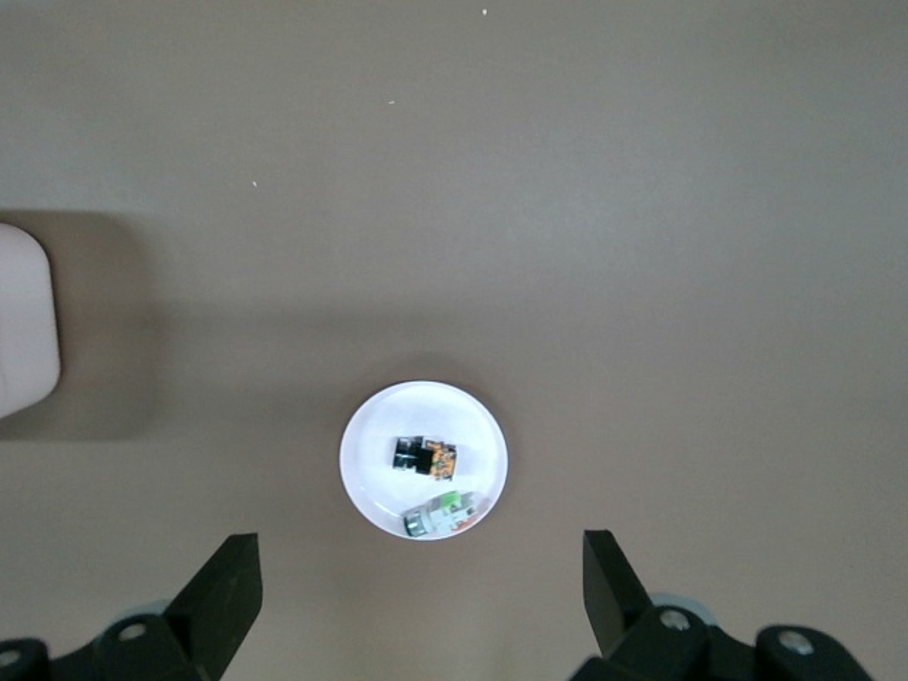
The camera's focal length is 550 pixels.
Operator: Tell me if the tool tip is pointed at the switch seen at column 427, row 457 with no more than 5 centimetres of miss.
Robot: no
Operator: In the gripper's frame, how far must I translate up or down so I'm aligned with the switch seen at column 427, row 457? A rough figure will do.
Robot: 12 centimetres down
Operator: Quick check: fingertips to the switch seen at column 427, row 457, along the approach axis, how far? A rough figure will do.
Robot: 43 centimetres
